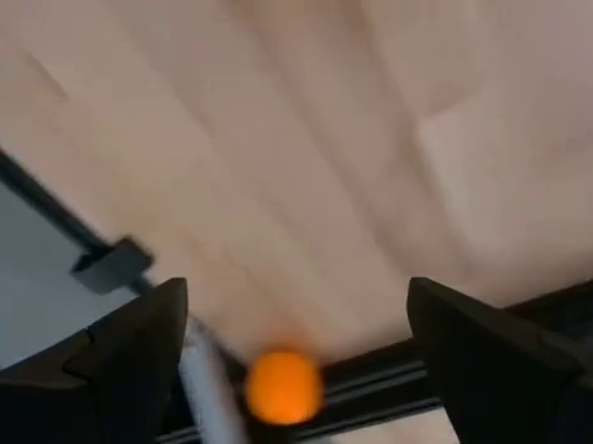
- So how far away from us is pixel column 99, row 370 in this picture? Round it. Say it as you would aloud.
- six centimetres
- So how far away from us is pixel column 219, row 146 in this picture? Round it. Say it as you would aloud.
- twenty-two centimetres
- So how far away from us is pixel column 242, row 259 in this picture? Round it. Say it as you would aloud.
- twenty-eight centimetres
